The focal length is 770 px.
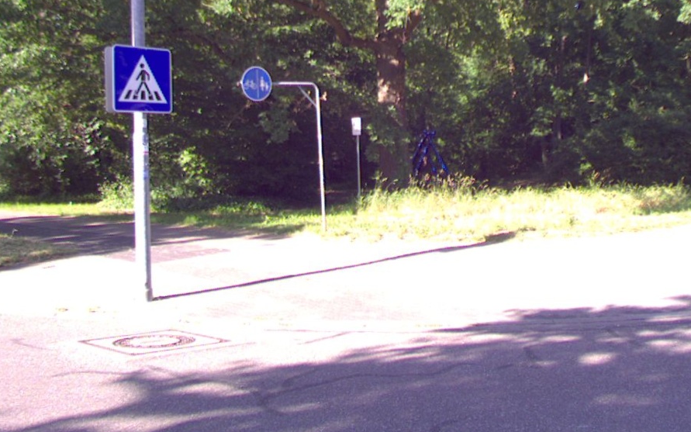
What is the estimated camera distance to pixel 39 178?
28.9 meters

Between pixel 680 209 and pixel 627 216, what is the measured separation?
9.11 ft

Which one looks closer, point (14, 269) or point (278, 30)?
point (14, 269)

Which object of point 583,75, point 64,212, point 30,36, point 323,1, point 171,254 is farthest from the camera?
point 583,75

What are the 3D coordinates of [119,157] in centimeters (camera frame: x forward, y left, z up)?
(4632, 1339, 341)

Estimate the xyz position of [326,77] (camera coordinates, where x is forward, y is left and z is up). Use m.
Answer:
(21.03, 0.53, 3.70)

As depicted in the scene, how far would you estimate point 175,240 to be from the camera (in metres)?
15.5

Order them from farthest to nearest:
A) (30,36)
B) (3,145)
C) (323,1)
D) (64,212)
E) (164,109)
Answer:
1. (3,145)
2. (64,212)
3. (30,36)
4. (323,1)
5. (164,109)

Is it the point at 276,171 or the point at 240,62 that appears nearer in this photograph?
the point at 240,62

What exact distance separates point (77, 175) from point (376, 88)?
1313 cm

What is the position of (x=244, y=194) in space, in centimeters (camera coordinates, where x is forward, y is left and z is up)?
(2464, 318, 69)

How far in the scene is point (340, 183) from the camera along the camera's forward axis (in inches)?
1795

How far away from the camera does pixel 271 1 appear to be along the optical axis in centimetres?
2328

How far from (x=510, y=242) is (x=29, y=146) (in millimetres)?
20913

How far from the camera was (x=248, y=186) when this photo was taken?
2324 centimetres

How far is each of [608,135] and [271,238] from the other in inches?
644

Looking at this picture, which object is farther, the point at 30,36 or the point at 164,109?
the point at 30,36

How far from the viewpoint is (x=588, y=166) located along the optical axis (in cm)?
2774

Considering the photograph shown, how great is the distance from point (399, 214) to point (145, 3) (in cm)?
784

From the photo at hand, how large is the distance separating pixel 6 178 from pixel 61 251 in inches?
646

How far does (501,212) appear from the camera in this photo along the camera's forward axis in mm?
17232

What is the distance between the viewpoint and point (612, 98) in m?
32.1

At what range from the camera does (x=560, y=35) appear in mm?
32671
